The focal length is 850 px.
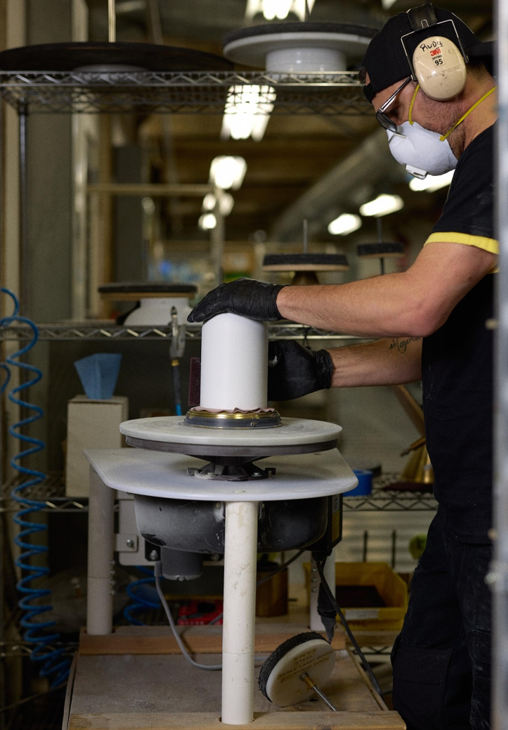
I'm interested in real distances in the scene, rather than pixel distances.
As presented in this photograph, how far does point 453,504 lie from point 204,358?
0.52 meters

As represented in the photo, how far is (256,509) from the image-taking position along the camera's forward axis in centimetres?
141

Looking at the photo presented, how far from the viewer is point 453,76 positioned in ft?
4.95

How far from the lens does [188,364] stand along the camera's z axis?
9.20ft

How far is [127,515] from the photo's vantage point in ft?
7.14

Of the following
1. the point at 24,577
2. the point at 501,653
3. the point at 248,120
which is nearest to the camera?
the point at 501,653

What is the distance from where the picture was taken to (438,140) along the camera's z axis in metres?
1.62

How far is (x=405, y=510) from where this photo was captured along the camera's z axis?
8.01 feet

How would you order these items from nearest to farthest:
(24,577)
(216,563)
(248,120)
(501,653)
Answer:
1. (501,653)
2. (216,563)
3. (24,577)
4. (248,120)

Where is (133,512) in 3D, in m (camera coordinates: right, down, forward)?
(-0.31, 0.38, 2.18)

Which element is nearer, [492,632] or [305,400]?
[492,632]

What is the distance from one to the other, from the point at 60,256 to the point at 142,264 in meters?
2.61

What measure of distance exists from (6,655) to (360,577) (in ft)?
3.71

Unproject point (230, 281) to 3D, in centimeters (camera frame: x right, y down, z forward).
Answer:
(-4, -15, 155)

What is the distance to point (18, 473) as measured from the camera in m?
2.66

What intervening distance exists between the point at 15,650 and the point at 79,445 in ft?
1.90

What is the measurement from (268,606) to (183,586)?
0.61 m

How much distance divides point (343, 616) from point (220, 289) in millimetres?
862

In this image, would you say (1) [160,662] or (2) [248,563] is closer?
(2) [248,563]

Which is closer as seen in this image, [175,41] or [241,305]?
[241,305]

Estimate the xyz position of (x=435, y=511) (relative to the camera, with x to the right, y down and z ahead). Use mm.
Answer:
(649, 524, 3045)

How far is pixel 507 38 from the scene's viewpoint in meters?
0.73

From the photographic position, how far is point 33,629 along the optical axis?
8.02ft
